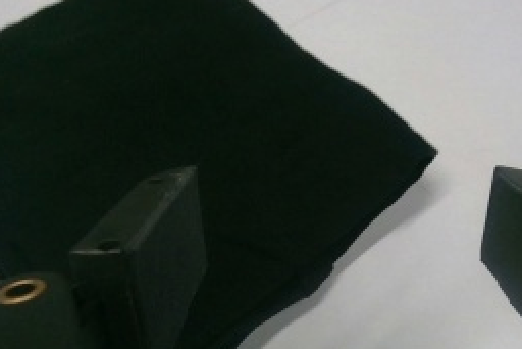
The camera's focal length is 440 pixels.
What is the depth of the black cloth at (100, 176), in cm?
18.9
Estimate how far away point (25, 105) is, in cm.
18.9
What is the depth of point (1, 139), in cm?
18.1
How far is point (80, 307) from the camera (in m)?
0.071
